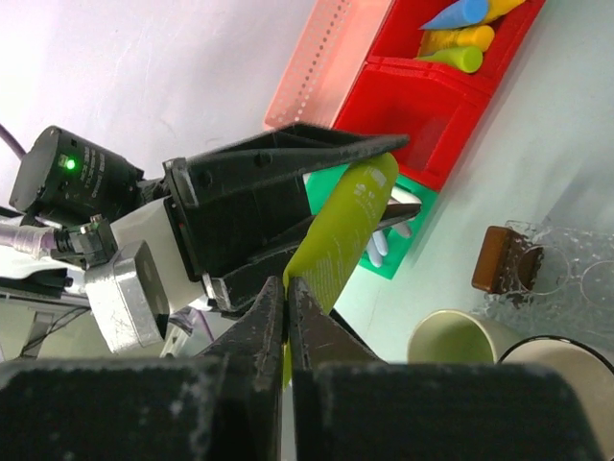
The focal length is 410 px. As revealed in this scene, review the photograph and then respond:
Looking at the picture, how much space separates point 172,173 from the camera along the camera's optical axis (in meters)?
0.20

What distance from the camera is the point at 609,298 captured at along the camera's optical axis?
35.5 centimetres

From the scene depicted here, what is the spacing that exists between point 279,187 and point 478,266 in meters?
0.22

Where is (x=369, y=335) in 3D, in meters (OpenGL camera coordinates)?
(0.083, -0.140, -0.553)

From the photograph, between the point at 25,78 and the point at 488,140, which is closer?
the point at 488,140

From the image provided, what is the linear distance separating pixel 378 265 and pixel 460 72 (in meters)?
0.24

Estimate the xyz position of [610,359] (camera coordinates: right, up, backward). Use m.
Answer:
(0.202, -0.086, -0.282)

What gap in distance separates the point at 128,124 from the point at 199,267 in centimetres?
62.6

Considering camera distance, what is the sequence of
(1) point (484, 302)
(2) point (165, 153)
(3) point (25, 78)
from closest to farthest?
(1) point (484, 302) → (3) point (25, 78) → (2) point (165, 153)

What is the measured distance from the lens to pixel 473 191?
0.49m

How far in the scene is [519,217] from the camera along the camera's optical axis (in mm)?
442

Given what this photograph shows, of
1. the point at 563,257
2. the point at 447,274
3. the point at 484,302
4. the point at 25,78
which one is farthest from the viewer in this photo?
the point at 25,78

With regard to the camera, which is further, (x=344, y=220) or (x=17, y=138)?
(x=17, y=138)

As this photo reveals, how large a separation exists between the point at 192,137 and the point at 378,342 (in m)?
0.53

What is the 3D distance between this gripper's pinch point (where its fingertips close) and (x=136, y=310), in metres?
0.07

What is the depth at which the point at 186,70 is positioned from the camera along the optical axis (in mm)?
748

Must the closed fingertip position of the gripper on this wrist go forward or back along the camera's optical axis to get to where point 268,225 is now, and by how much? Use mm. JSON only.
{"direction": "forward", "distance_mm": 101}

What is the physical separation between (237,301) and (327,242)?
77mm

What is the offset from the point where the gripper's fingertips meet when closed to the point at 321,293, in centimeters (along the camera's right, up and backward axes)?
(1.3, -0.5, -0.2)

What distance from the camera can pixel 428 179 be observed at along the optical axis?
1.614 ft

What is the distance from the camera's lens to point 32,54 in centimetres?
62.5

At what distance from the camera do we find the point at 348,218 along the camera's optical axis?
0.18 m

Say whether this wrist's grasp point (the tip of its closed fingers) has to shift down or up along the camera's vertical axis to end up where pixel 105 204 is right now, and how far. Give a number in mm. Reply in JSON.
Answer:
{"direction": "up", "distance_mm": 34}

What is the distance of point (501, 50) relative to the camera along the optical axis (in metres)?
0.47

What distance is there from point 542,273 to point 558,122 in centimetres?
15.9

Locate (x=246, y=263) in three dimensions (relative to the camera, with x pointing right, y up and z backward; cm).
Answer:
(-3.4, -1.9, -23.0)

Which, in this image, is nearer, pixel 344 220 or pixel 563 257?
pixel 344 220
